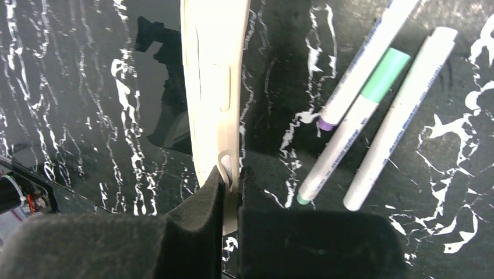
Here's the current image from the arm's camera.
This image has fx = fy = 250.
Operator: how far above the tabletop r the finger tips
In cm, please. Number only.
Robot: 6.2
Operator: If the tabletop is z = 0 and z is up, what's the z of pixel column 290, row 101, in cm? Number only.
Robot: 0.0
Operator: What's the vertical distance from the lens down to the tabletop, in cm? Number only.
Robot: 17.7
